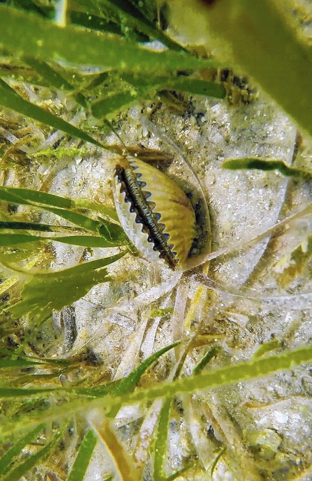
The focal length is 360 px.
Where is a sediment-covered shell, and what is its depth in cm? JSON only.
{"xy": [154, 212], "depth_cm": 16.3}
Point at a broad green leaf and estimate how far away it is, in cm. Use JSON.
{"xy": [60, 288], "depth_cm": 18.2}
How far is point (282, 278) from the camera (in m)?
0.141
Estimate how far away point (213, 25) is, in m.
0.073
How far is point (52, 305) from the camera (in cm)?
18.6
